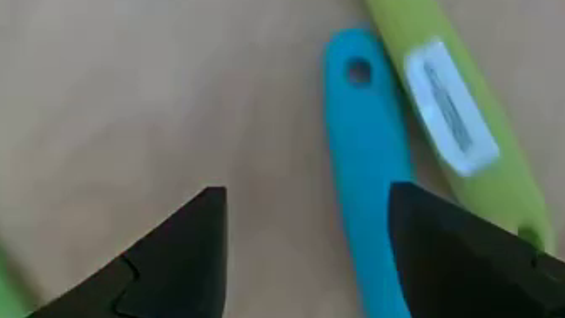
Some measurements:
Query: If the robot shifts sideways to the camera's left, does it go toward or away from the blue spatula near [375, 222]?
Result: Away from
Query: Is the lime green spatula near [417, 78] closer to the image's left edge than to its right edge?
Result: No
